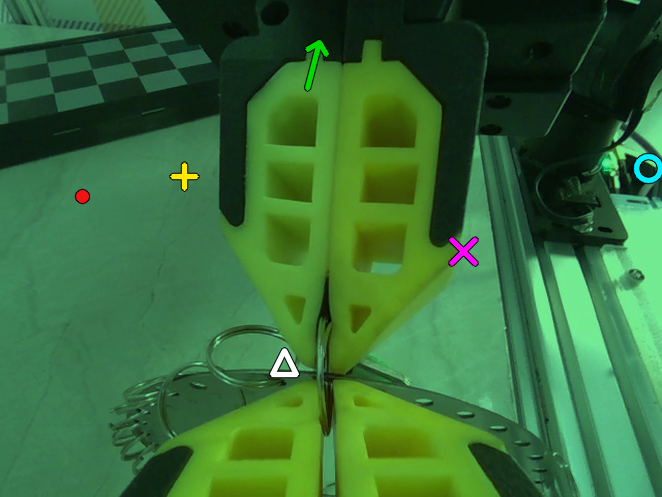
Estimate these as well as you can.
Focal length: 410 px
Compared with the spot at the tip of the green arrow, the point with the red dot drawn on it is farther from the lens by 11 in.
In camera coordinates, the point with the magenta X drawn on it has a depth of 12 in.
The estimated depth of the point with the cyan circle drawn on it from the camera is 15 in.
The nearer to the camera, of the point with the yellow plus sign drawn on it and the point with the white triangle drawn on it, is the point with the white triangle drawn on it.
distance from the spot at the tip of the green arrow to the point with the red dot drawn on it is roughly 13 in
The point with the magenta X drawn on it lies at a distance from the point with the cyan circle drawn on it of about 9 in.
